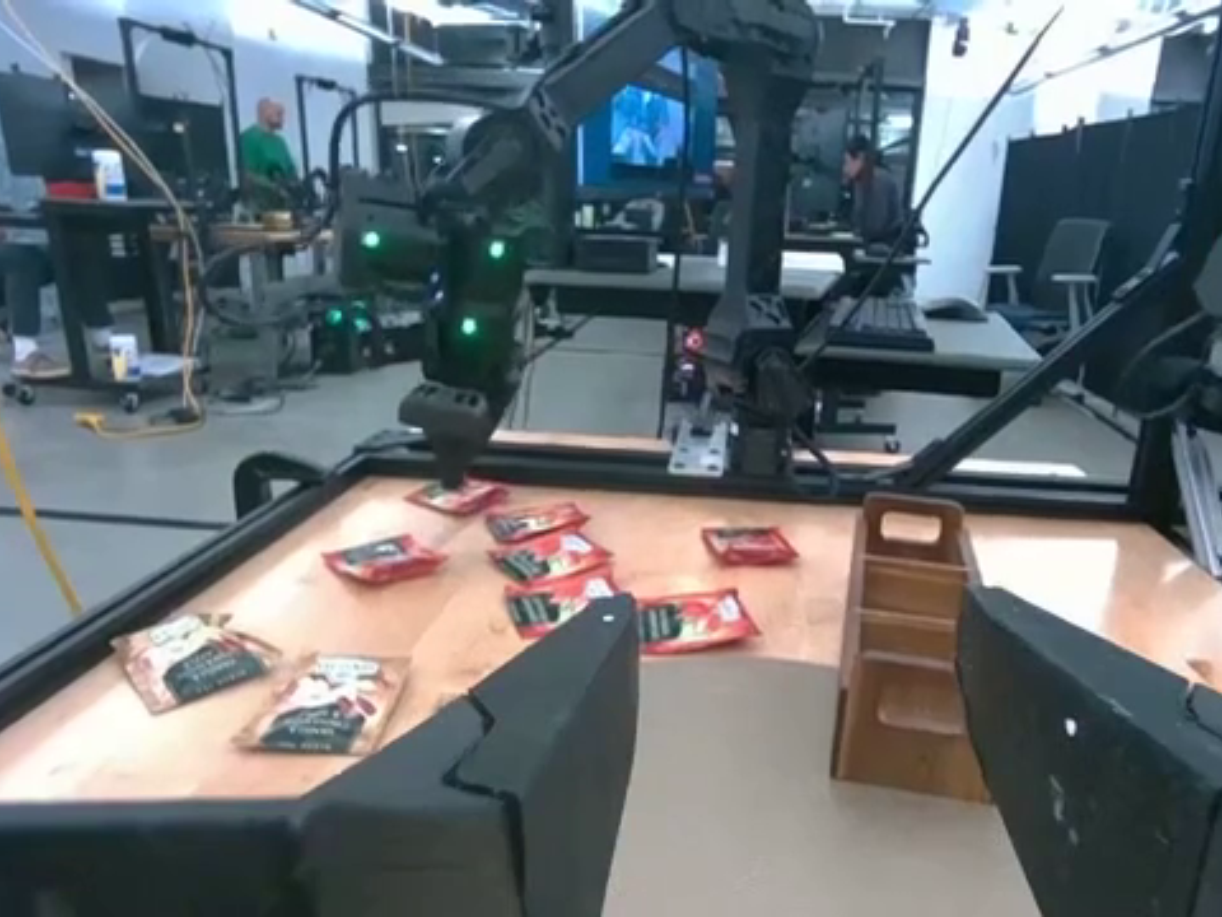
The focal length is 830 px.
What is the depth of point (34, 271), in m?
3.659
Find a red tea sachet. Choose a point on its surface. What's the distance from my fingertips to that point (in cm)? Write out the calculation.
Where the fingertips would meet: at (791, 610), depth ≈ 11.0 cm
Red tea sachet: at (393, 559), depth ≈ 58.5 cm
Ahead = object depth - fingertip depth = 58.5 - 11.0 = 47.5 cm
Right of the fingertips ≈ -23.9 cm
Down from the fingertips ≈ 4.7 cm
Distance = √(ahead² + right² + down²) = √(47.5² + (-23.9)² + 4.7²) = 53.4 cm
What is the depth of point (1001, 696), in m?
0.090
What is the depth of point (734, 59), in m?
0.658
